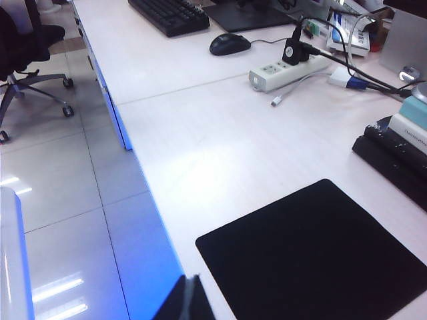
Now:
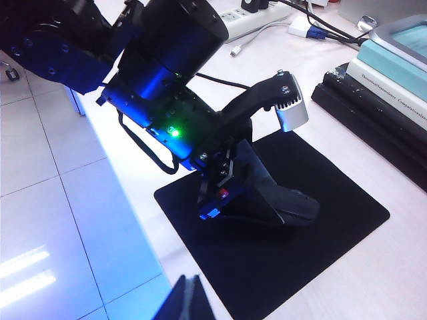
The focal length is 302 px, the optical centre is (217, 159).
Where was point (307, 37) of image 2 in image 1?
[348, 87]
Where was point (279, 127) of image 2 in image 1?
[319, 178]
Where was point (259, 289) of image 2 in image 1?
out of view
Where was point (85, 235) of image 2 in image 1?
[121, 268]
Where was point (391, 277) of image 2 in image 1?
out of view
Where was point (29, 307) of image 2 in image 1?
out of view
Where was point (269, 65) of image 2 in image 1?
[310, 115]
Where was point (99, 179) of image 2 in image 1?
[138, 212]
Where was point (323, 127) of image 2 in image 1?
[365, 179]
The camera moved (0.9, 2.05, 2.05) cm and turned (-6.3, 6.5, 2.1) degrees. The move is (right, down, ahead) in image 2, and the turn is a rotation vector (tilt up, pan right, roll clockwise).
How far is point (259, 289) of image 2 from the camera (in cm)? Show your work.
Same point in image 1: out of view, so can't triangulate
Estimated depth: about 29.5 cm
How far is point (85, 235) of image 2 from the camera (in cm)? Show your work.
Same point in image 1: (121, 268)
Lens distortion: small
With the camera's turn undone = (121, 268) rotated by (6.3, -6.5, -2.1) degrees = (89, 240)
Disparity in y = 240 - 235 = 5 px, too small to triangulate
Estimated depth: about 115.4 cm
